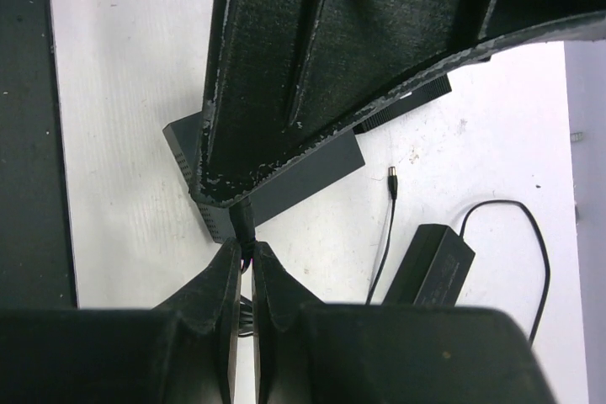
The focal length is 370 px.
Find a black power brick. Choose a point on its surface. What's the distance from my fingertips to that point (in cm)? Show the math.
Where the fingertips would meet: at (245, 246), depth ≈ 14.9 cm
Black power brick: at (433, 271), depth ≈ 36.4 cm
Ahead = object depth - fingertip depth = 36.4 - 14.9 = 21.5 cm
Right of the fingertips ≈ 18.3 cm
Down from the fingertips ≈ 5.2 cm
Straight-line distance = sqrt(ahead^2 + right^2 + down^2) = sqrt(21.5^2 + 18.3^2 + 5.2^2) = 28.7 cm
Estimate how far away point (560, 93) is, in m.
0.550
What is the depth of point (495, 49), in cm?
8.3
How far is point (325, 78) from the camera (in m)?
0.092
